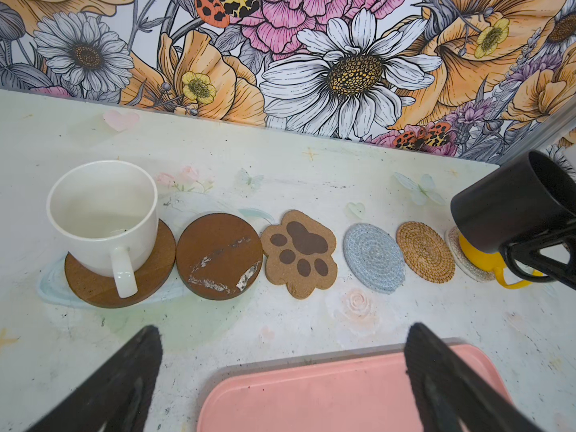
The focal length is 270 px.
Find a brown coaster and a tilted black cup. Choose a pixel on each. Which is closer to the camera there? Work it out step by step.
Brown coaster: at (218, 255), depth ≈ 34.2 cm
Tilted black cup: at (510, 205), depth ≈ 28.9 cm
Depths: 28.9 < 34.2
Closer to the camera: tilted black cup
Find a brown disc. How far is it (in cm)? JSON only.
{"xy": [96, 285], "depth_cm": 28.3}
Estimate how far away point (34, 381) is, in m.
0.237
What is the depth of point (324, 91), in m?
0.531
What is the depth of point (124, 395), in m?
0.075
